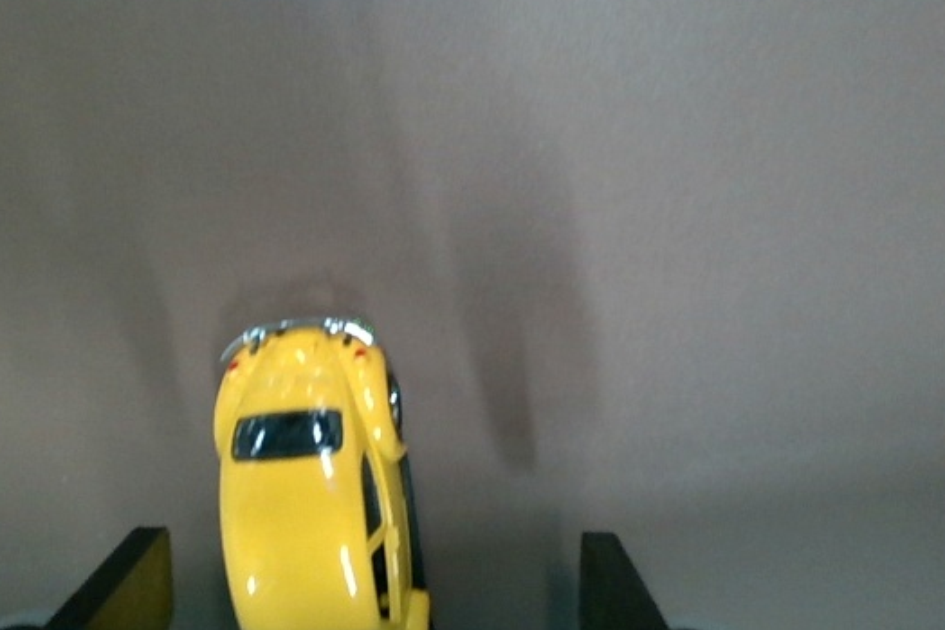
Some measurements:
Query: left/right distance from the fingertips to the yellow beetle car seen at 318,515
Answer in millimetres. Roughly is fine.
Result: Left by 14 millimeters
